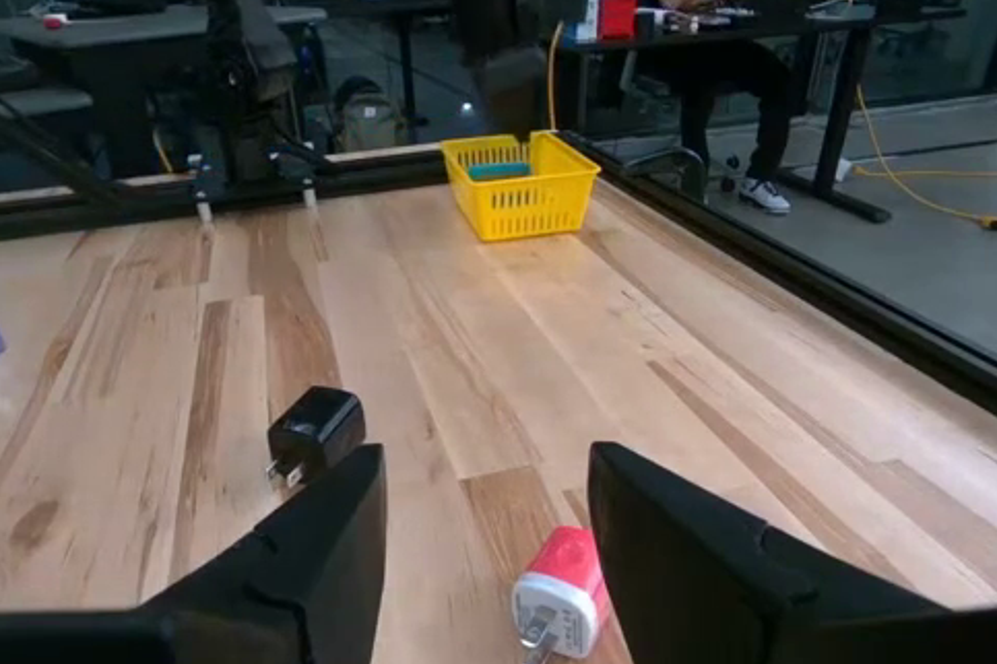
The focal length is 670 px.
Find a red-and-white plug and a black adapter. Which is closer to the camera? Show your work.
Red-and-white plug: at (558, 599), depth: about 22.1 cm
Black adapter: at (314, 434), depth: about 30.9 cm
Comparison: 22.1 < 30.9
Closer: red-and-white plug
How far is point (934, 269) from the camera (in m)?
2.844
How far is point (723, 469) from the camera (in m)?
0.318
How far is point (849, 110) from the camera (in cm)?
345.8
